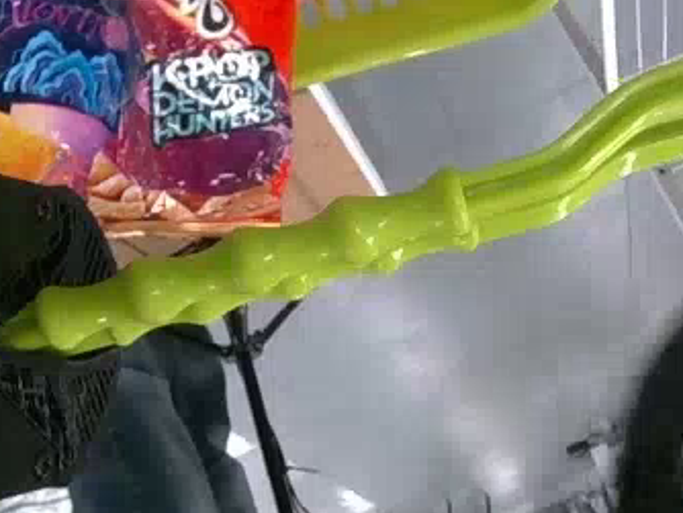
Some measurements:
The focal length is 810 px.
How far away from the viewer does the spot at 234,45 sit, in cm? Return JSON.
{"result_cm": 26.0}
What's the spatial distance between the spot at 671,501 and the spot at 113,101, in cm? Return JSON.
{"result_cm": 21.1}
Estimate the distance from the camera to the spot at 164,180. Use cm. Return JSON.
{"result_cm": 25.9}
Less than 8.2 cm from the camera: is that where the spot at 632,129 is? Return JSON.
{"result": false}
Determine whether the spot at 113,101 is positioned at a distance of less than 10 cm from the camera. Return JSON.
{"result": false}
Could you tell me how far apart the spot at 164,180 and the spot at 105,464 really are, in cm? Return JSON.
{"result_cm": 93.1}
